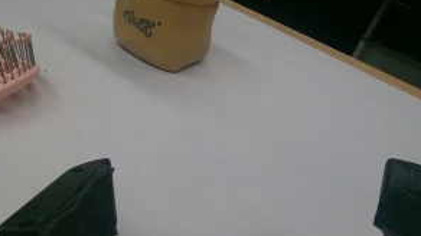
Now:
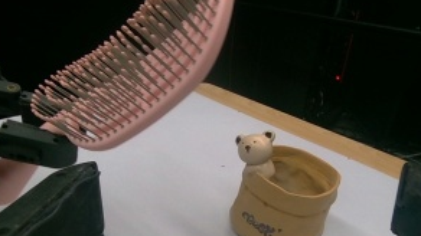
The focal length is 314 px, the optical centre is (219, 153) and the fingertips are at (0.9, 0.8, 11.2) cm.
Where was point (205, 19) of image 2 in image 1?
out of view
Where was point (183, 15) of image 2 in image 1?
out of view
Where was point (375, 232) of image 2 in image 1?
[265, 68]
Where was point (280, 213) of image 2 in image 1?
[159, 1]
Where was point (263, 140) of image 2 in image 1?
out of view
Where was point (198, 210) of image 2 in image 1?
[80, 26]
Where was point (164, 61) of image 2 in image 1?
out of view
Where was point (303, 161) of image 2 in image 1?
out of view
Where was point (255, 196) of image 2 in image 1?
out of view
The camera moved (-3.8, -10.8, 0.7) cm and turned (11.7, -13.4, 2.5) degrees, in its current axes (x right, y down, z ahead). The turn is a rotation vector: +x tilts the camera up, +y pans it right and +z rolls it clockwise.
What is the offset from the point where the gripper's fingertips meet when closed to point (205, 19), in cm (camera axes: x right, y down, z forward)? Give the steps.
Same point in image 1: out of view, so can't triangulate
Estimated depth: about 13.4 cm
Right of the camera = (x - centre x) * depth / focal length = (205 - 219) * 13.4 / 314 = -0.6 cm
Down from the camera = (y - centre y) * depth / focal length = (19 - 153) * 13.4 / 314 = -5.7 cm
From the fingertips = (right, down, depth) - fingertips = (-0.6, -5.7, 13.4) - (0.9, 0.8, 11.2) = (-1.5, -6.5, 2.2) cm
Between the fingers? no
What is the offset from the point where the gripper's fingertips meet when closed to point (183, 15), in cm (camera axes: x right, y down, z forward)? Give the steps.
Same point in image 1: out of view, so can't triangulate
Estimated depth: about 14.5 cm
Right of the camera = (x - centre x) * depth / focal length = (183 - 219) * 14.5 / 314 = -1.7 cm
Down from the camera = (y - centre y) * depth / focal length = (15 - 153) * 14.5 / 314 = -6.4 cm
From the fingertips = (right, down, depth) - fingertips = (-1.7, -6.4, 14.5) - (0.9, 0.8, 11.2) = (-2.6, -7.2, 3.3) cm
Between the fingers? no
